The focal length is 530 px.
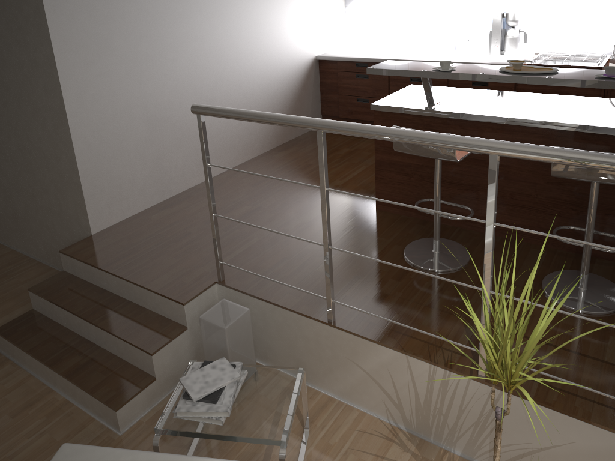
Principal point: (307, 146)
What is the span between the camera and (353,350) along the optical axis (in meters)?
2.58

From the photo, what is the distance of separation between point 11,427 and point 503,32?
4.87 meters

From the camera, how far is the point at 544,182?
122 inches

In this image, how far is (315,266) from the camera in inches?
124

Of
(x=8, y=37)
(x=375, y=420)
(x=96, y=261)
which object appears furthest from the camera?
(x=8, y=37)

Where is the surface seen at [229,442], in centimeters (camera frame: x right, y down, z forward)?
(-38, 142, 252)

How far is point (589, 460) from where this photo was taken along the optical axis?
6.66 ft

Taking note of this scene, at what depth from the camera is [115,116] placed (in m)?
3.74

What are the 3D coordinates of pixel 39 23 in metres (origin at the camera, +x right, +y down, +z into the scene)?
(-1.68, -0.77, 3.30)

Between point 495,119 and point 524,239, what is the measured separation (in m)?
0.78

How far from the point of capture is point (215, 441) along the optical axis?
2.53m

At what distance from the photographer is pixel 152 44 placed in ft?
12.9

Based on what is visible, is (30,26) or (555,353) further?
(30,26)

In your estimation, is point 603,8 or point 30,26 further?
point 603,8

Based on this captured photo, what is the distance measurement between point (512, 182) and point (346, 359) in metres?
1.46

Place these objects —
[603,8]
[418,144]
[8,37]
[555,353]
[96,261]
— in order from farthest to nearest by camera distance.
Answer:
[603,8] > [8,37] > [96,261] > [555,353] > [418,144]

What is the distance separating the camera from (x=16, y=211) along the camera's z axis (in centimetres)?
431

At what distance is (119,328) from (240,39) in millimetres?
2698

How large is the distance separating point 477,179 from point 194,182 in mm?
2338

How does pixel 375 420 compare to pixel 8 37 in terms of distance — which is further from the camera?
pixel 8 37

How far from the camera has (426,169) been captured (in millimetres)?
3502

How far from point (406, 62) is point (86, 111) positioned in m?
2.17

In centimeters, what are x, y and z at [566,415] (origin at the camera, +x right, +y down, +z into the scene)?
(100, 104, 203)
